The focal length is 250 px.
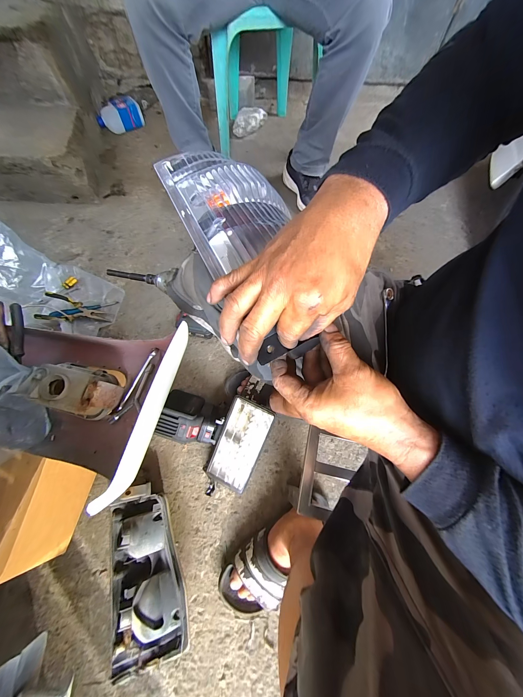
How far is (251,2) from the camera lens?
677 mm

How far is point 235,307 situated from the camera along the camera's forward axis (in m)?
0.21

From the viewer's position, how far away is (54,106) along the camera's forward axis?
1.01 m

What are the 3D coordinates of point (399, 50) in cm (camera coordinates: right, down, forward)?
(62.7, -135.7, 111.9)

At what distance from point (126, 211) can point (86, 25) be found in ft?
3.13

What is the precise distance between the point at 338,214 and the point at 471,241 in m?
1.10

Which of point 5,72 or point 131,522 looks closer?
point 131,522

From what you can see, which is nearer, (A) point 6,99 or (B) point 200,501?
(B) point 200,501

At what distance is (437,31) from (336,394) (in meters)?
1.80

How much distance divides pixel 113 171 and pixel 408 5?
1.42 m

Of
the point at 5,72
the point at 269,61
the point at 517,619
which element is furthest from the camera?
the point at 269,61

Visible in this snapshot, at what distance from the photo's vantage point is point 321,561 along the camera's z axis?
0.769ft

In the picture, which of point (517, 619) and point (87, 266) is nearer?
point (517, 619)

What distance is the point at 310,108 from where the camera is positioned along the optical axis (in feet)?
2.49

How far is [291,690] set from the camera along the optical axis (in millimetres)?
203

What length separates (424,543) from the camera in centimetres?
21.7

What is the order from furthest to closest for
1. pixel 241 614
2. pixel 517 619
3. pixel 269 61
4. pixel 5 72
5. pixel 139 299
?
pixel 269 61 → pixel 5 72 → pixel 139 299 → pixel 241 614 → pixel 517 619

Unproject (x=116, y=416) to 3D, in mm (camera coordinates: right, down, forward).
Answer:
(-251, 118, 426)

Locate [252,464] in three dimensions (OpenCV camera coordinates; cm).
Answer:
(-2.0, 27.2, 57.6)

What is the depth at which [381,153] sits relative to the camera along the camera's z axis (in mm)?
186

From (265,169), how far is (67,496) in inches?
50.57

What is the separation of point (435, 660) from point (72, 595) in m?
0.72

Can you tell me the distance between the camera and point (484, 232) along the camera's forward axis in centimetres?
94.5
